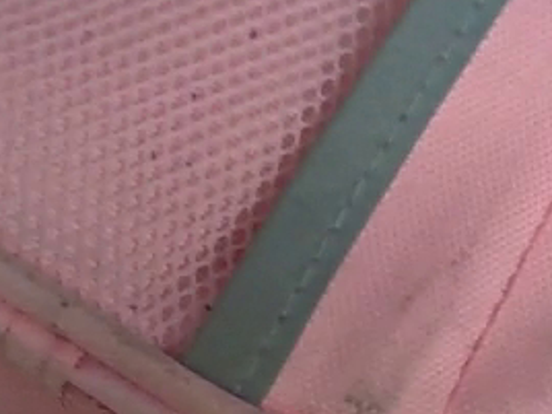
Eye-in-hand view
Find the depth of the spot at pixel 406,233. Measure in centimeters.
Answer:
8.9cm.
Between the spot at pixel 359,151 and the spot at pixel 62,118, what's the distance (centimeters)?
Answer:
3.1cm.
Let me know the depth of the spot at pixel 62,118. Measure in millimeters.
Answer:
83mm.
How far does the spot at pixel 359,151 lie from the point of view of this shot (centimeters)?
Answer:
8.8cm.
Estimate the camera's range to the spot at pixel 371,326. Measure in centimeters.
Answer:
8.7cm.
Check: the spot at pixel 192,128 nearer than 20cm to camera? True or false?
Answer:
True.
